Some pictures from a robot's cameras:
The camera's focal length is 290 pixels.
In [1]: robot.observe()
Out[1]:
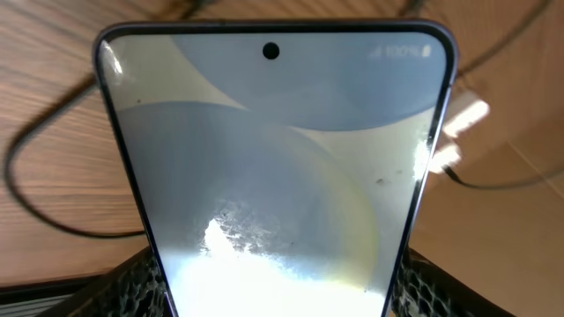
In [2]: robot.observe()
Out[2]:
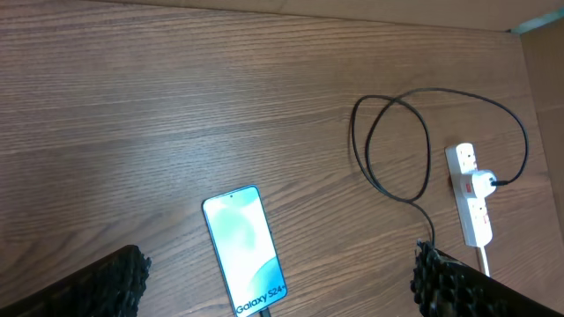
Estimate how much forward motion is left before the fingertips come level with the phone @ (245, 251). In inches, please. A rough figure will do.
8
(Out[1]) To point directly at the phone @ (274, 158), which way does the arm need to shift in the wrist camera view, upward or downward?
up
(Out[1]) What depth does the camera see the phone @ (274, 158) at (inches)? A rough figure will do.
3
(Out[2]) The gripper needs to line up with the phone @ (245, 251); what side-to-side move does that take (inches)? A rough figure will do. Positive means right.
-2
